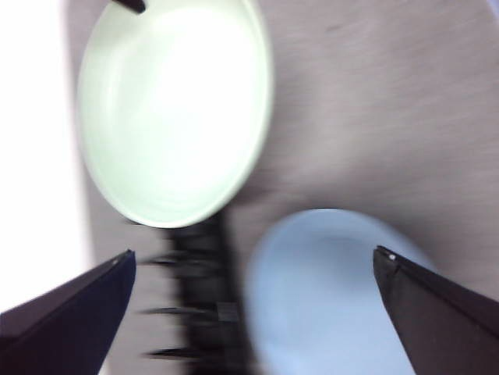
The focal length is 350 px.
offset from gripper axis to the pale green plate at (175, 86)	7.0 cm to the left, then 4.6 cm up
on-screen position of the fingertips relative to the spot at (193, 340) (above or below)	above
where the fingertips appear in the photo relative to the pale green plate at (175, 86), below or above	below
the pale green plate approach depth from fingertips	20.9 cm
